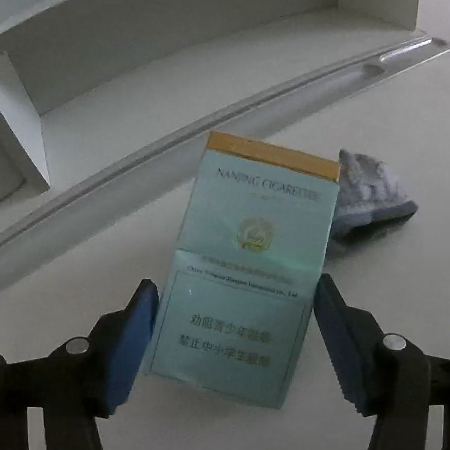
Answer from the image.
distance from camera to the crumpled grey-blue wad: 15 cm
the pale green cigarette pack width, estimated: 5 cm
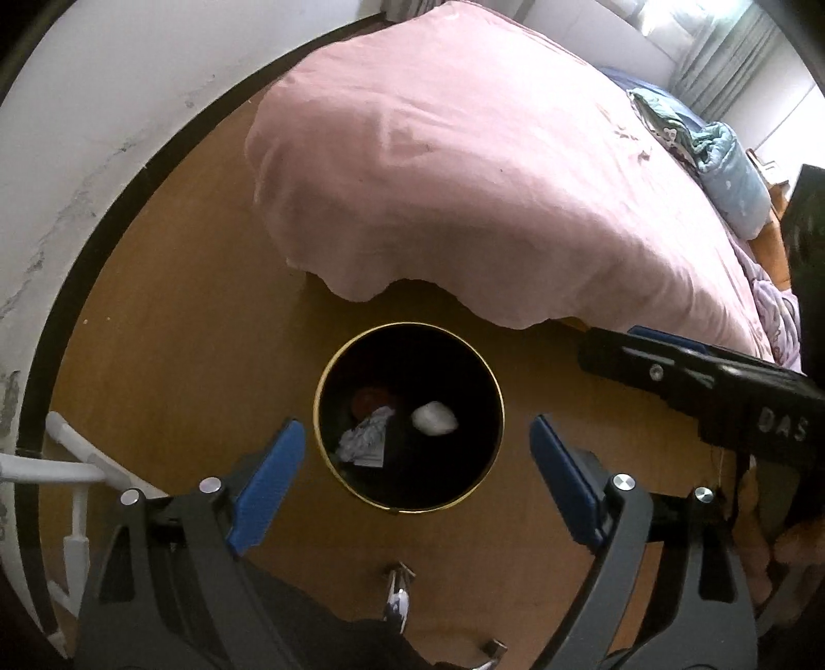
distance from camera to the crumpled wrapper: 48 cm
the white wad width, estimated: 7 cm
